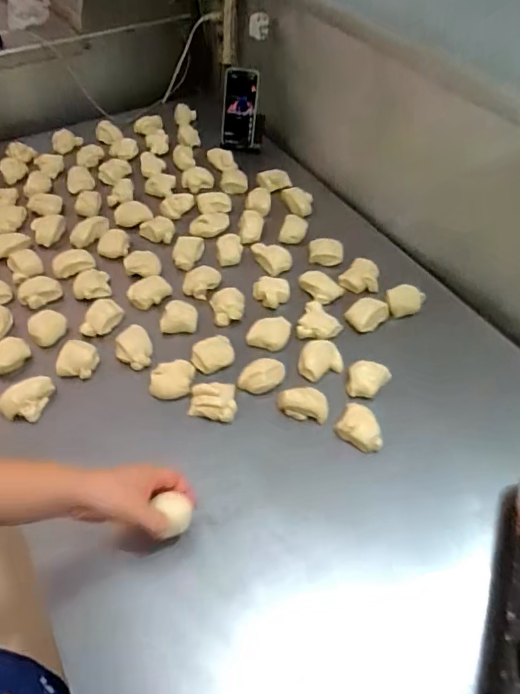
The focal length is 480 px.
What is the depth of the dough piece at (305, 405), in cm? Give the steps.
Edge pixels: (277, 399), (328, 407)
True span ≈ 7.7 cm
Span in pixels = sqrt((328 - 277)^2 + (407 - 399)^2) = 52 px
Distance from the camera = focal length * true span / span in pixels = 480 * 7.7 / 52 = 71.1 cm
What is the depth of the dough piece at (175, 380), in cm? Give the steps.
Edge pixels: (149, 376), (195, 376)
True span ≈ 7.0 cm
Span in pixels = 195 - 149 = 46 px
Distance from the camera = focal length * true span / span in pixels = 480 * 7.0 / 46 = 73.0 cm
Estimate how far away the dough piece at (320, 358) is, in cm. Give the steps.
Edge pixels: (297, 364), (343, 364)
True span ≈ 7.3 cm
Span in pixels = 343 - 297 = 46 px
Distance from the camera = focal length * true span / span in pixels = 480 * 7.3 / 46 = 76.2 cm
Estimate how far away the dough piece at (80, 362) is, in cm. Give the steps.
Edge pixels: (56, 360), (100, 360)
True span ≈ 6.9 cm
Span in pixels = 100 - 56 = 44 px
Distance from the camera = focal length * true span / span in pixels = 480 * 6.9 / 44 = 75.3 cm
